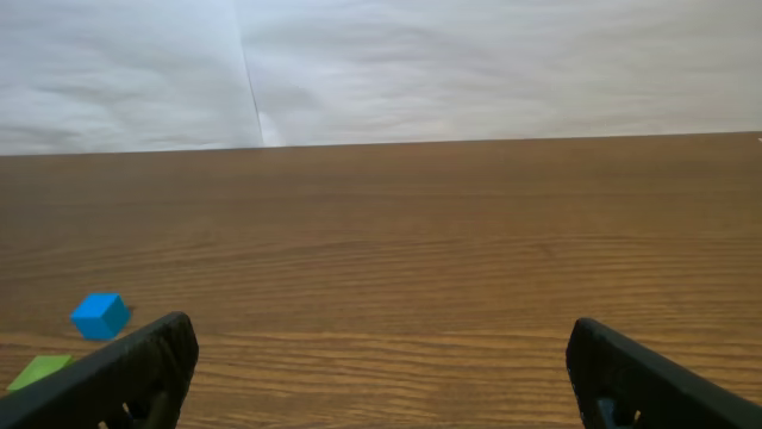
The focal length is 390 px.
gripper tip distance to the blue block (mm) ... 310
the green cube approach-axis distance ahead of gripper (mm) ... 110
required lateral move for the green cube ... left
